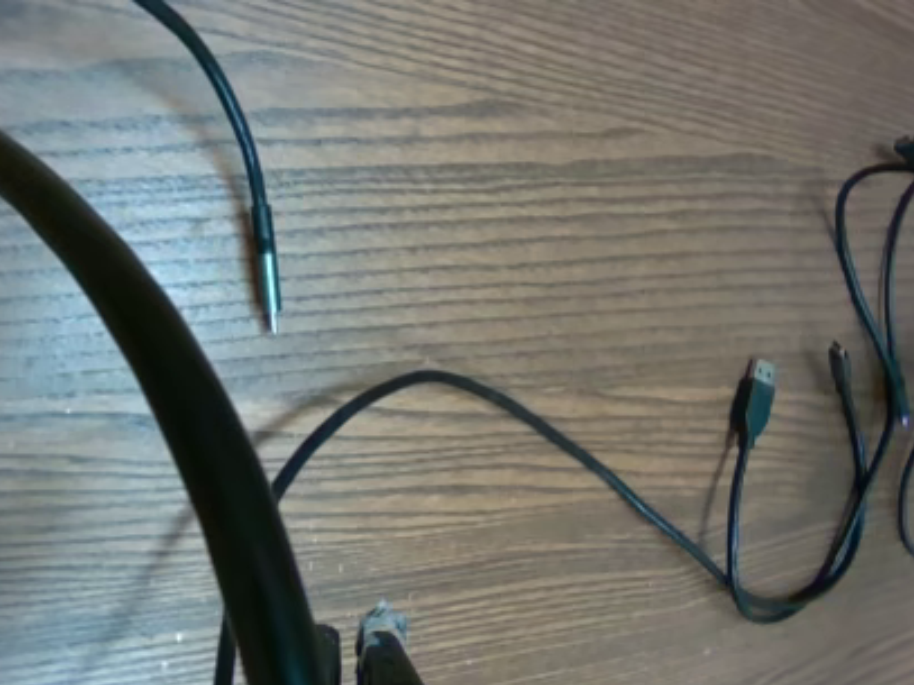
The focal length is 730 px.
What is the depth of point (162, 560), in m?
0.25
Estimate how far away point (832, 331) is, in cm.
41.1
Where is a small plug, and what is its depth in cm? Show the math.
Location: (753, 400)
Edge pixels: (743, 440), (763, 359)
Apparent size = sqrt((763 - 743)^2 + (440 - 359)^2) = 83 px
Actual size ≈ 4.4 cm
Depth = focal length * actual size / apparent size = 730 * 4.4 / 83 = 38.7 cm
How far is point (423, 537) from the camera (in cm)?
29.5
